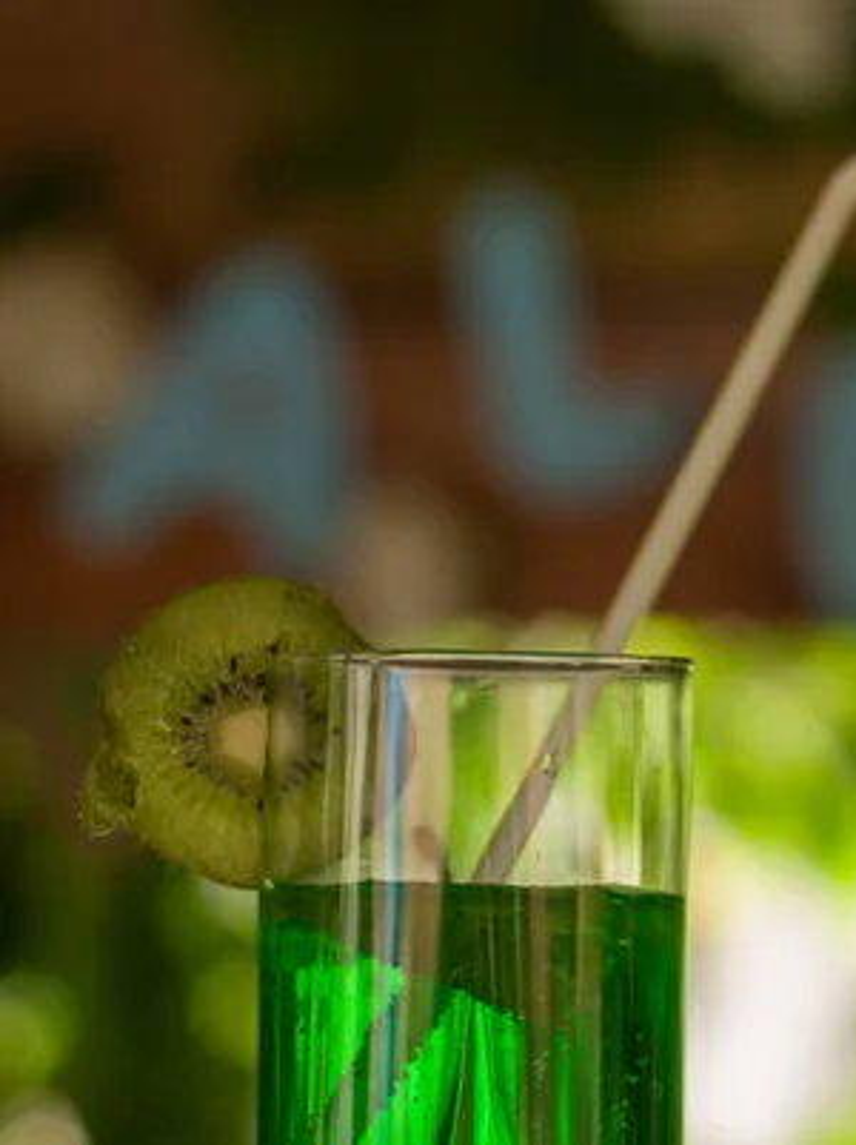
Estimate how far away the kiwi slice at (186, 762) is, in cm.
107.6
